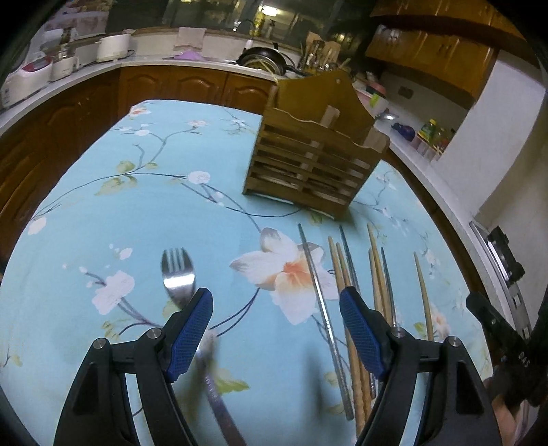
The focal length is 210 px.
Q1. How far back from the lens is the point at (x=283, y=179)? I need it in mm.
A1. 248

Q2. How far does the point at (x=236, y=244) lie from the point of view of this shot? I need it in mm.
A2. 209

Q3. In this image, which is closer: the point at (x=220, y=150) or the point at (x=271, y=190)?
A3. point at (x=271, y=190)

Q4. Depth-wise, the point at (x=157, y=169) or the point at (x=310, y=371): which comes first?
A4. point at (x=310, y=371)

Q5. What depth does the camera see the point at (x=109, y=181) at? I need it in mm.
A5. 198

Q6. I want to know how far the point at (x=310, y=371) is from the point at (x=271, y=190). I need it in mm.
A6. 207

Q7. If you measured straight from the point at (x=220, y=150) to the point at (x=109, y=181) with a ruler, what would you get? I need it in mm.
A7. 181

